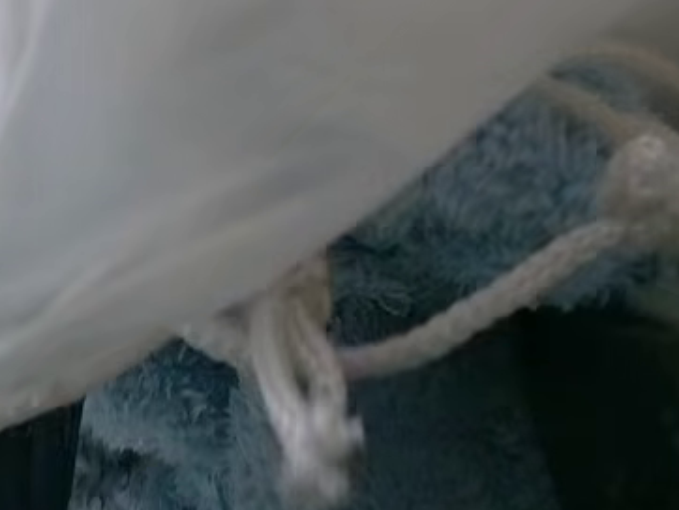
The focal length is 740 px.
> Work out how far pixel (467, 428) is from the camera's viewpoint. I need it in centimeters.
8.8 centimeters
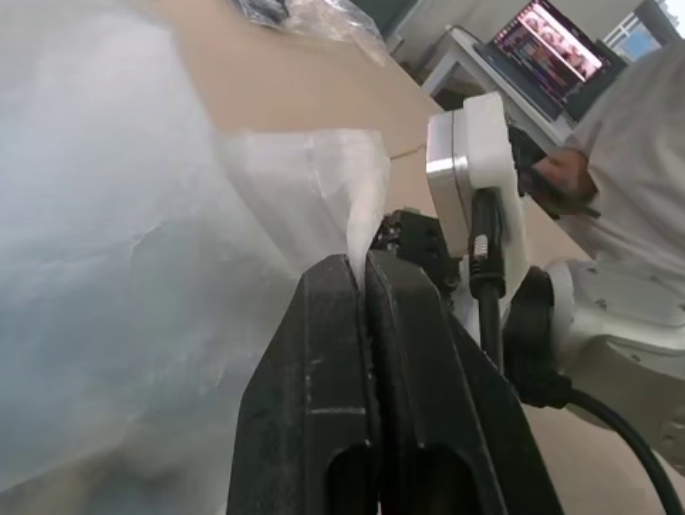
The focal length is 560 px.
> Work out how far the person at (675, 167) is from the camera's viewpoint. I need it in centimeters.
91.8 centimeters
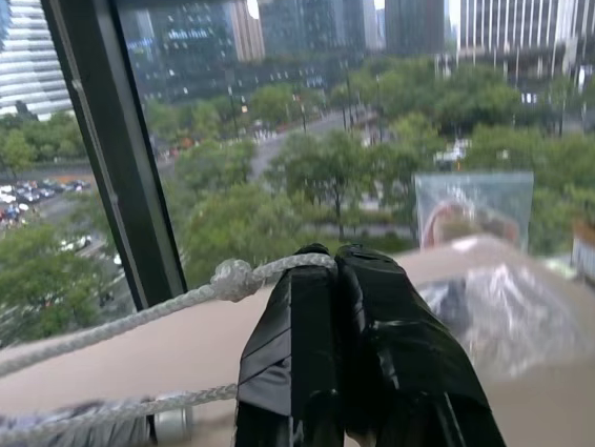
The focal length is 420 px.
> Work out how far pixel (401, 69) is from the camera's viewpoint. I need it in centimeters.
93.0 centimeters
